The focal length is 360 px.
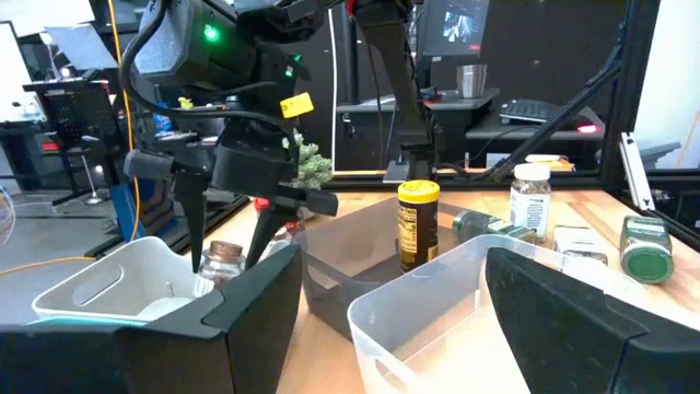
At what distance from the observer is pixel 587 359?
65mm

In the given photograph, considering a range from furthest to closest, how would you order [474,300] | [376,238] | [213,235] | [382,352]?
[213,235]
[376,238]
[474,300]
[382,352]

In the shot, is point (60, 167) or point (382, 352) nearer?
point (382, 352)

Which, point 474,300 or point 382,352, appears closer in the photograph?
point 382,352

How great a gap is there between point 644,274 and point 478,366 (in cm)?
24.8

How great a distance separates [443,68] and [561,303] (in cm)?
132.5

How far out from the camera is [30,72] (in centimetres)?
326.2

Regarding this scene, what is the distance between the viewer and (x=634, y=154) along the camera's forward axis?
632 millimetres

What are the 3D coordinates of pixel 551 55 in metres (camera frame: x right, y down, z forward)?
(1.117, -0.819, 1.979)

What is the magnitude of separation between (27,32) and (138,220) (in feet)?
7.324

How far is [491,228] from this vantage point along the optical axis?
459 mm

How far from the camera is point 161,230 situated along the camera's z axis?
2.843 metres

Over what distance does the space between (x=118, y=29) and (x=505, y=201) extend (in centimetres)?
402.4

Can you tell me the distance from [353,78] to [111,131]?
1.706m

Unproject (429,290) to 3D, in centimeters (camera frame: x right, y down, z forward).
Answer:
(6.9, 8.1, 32.0)

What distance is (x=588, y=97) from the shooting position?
646 mm

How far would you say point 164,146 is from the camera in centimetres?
215.5

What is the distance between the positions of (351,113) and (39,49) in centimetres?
370.6

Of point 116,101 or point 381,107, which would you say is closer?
point 381,107

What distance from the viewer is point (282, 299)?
0.087m

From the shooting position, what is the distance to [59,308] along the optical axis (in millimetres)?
298

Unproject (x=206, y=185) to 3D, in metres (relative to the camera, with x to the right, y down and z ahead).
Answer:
(-0.128, -0.013, 0.306)

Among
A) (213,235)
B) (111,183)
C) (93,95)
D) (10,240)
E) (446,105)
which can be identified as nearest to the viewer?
(213,235)
